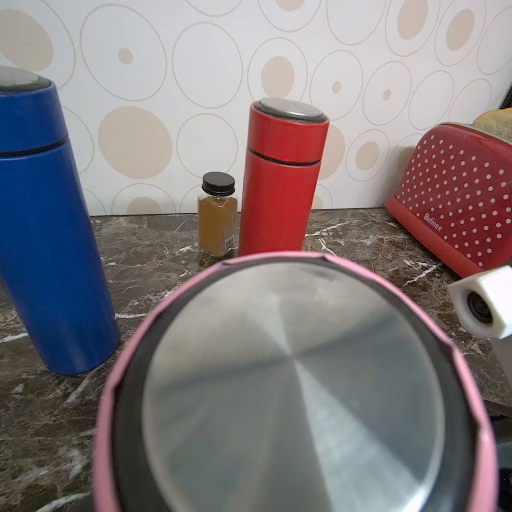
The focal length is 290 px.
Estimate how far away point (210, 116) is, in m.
0.473
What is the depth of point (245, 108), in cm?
48.4
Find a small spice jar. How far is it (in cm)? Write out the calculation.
Position in the image: (216, 201)
Opposite edges: (216, 256), (218, 172)
Apparent span = √((218 - 216)² + (256 - 172)²) = 84 px
True span ≈ 11.2 cm
Distance = focal length × true span / apparent span = 290 × 11.2 / 84 = 38.7 cm
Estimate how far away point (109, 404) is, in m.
0.066
